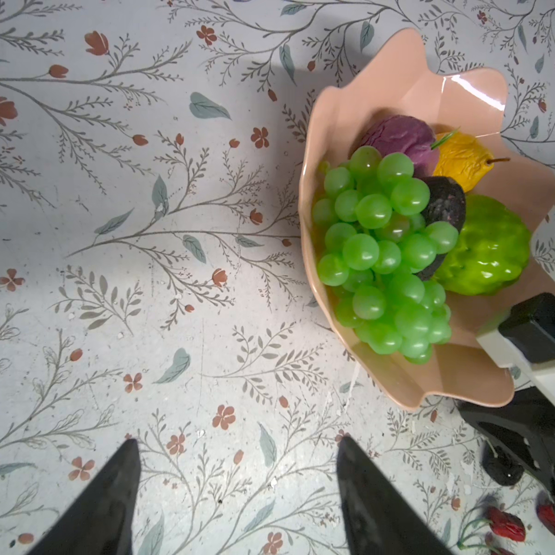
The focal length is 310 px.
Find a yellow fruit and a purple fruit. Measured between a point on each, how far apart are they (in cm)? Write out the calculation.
Yellow fruit: pixel (463, 164), depth: about 23.5 cm
Purple fruit: pixel (401, 133), depth: about 22.0 cm
Difference across the image: about 5.7 cm
Depth difference = 23.5 - 22.0 = 1.5 cm
Distance = sqrt(difference across the image^2 + depth difference^2) = sqrt(5.7^2 + 1.5^2) = 5.9 cm
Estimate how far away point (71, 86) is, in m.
0.203
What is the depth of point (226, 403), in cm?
22.4
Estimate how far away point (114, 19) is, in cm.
21.5
